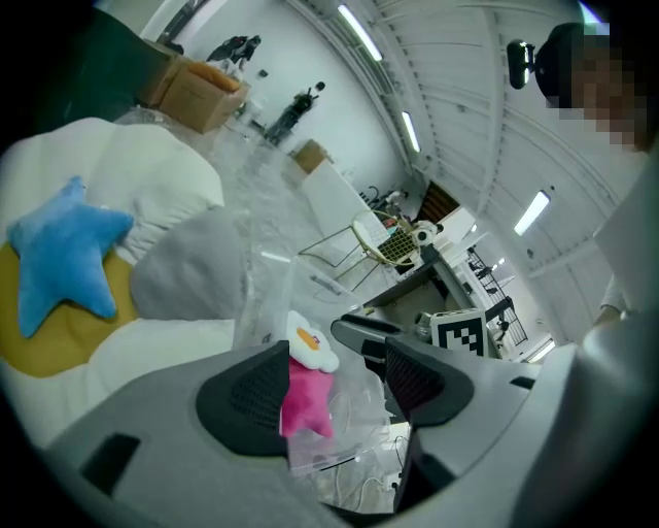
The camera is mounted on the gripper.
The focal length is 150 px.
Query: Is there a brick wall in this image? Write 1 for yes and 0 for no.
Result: 0
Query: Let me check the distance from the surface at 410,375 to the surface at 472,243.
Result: It comes to 4.48 metres.
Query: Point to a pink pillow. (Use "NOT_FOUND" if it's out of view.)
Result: 306,397
